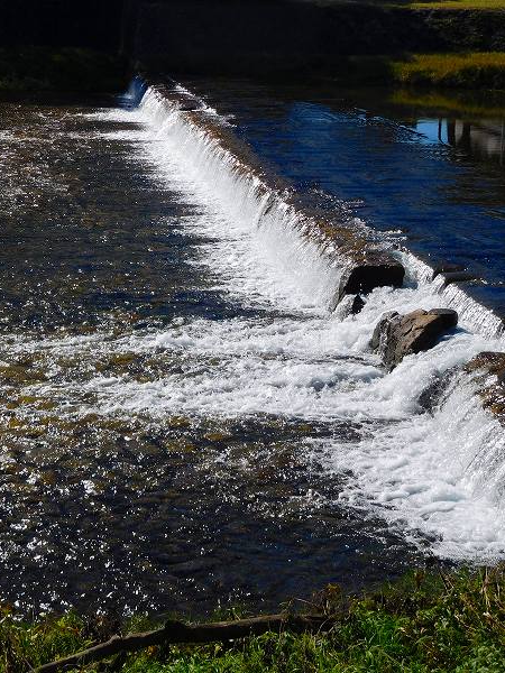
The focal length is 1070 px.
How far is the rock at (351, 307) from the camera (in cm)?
1009.8
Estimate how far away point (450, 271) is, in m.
10.281
